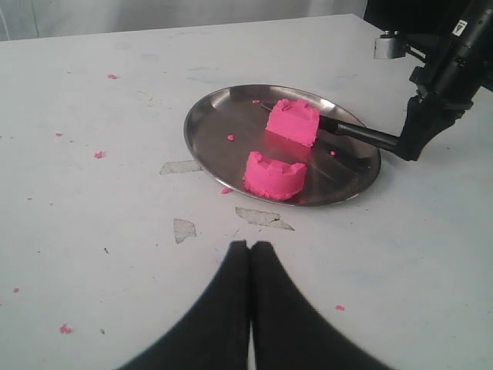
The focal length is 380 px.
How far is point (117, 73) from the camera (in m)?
0.59
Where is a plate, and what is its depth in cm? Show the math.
Location: (343, 165)
Opposite edges: (185, 121), (379, 169)
Span in pixels = √((379 − 185)² + (169 − 121)²) = 200 px
Real span ≈ 25.5 cm
Distance from the camera = focal length × real span ÷ span in pixels = 380 × 25.5 ÷ 200 = 48.5 cm
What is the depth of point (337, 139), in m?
0.53
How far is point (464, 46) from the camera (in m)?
0.38
